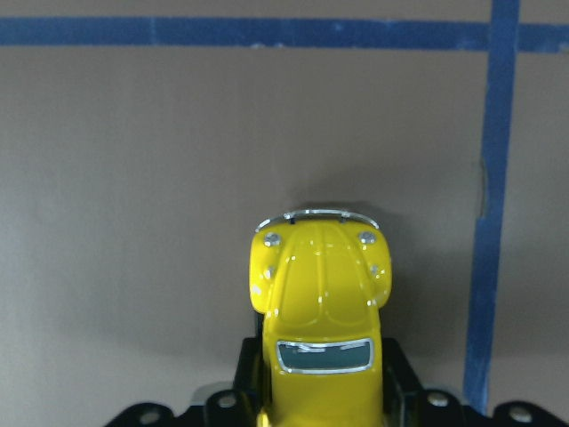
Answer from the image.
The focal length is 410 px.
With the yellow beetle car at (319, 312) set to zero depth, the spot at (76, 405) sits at 0.04 meters.
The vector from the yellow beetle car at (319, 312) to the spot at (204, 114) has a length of 0.08 meters.
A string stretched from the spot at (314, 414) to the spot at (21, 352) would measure 0.12 meters.
